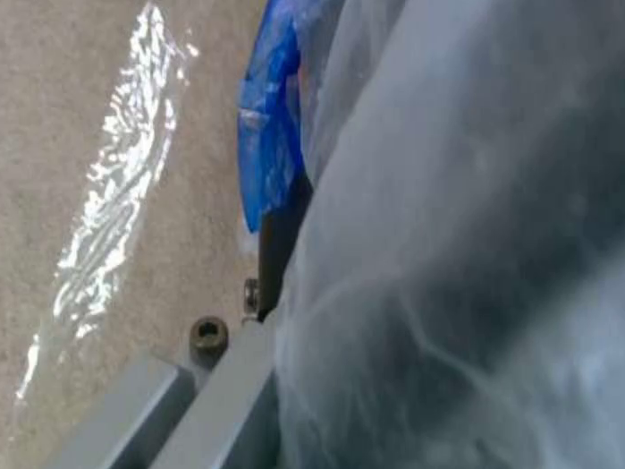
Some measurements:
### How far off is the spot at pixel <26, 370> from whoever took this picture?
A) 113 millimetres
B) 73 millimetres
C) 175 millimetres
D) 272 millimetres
D)

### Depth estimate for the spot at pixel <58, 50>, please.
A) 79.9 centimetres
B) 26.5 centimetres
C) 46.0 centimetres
B)

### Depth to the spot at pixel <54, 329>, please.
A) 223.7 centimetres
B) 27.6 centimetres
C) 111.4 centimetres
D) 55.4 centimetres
B)

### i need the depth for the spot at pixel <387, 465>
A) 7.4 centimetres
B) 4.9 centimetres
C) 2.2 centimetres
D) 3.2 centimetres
A)

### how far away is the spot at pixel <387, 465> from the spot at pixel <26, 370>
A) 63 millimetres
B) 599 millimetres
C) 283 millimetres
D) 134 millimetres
C)

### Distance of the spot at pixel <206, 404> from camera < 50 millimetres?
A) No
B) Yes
A)

